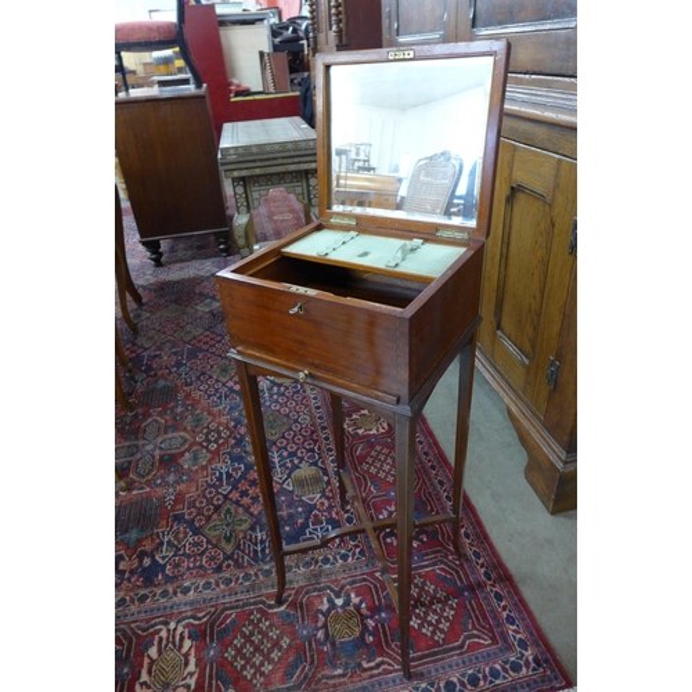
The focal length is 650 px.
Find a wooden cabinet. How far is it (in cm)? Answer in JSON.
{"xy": [536, 312], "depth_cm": 169.5}
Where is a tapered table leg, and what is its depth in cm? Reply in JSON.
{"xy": [406, 527], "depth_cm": 116.5}
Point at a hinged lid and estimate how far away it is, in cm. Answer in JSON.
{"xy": [411, 137], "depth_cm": 117.7}
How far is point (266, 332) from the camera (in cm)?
111.6
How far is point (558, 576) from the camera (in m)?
1.547
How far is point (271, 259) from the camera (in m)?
1.193
